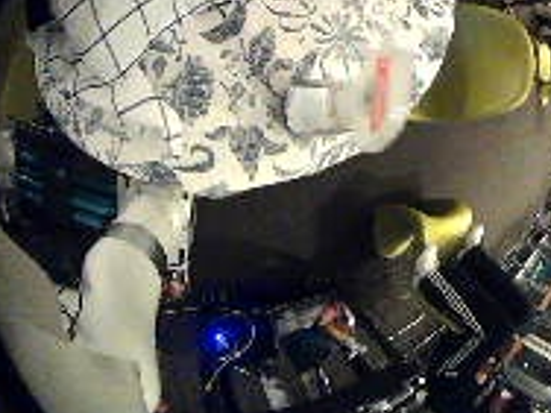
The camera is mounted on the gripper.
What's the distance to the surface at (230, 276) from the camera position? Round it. The depth is 55 inches.
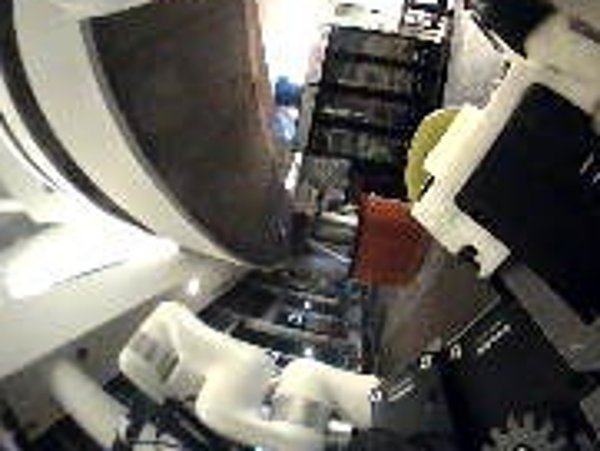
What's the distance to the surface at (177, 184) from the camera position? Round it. The depth is 80 inches.
